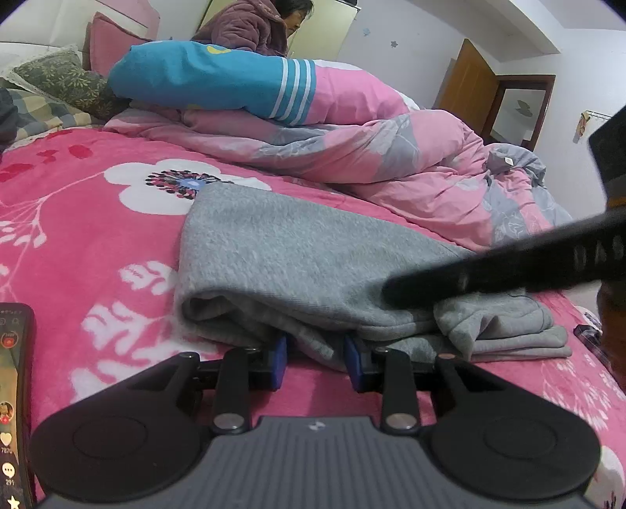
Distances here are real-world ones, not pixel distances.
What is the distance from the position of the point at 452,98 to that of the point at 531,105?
1239 mm

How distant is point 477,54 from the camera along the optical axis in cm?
181.8

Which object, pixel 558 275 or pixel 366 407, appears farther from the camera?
pixel 366 407

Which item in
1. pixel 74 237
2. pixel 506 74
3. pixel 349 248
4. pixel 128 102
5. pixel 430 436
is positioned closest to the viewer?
pixel 430 436

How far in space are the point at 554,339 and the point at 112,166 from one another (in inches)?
25.70

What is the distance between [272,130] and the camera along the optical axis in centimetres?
53.8

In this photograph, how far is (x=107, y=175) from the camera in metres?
0.293

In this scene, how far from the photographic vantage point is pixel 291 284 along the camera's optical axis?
149 millimetres

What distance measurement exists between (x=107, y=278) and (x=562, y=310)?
0.910 meters

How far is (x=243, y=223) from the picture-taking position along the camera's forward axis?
0.809 feet

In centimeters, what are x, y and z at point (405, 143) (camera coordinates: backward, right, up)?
(-62.9, 21.3, 29.5)

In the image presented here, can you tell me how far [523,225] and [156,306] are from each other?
2.711ft

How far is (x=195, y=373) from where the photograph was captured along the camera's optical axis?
0.283 ft

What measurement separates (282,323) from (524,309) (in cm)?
32.1

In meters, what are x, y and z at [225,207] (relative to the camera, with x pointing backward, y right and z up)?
(-0.246, -0.079, 0.053)

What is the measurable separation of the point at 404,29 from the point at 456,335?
9.641 ft

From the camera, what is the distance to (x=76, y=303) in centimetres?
11.9

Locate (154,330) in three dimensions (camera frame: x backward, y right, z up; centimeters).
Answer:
(-13.1, -8.2, -3.2)

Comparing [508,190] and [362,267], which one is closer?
[362,267]

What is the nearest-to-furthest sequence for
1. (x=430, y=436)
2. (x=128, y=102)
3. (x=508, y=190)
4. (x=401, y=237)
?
(x=430, y=436) < (x=401, y=237) < (x=128, y=102) < (x=508, y=190)

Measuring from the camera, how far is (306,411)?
126mm

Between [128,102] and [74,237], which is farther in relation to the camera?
[128,102]

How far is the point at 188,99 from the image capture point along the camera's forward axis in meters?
0.477
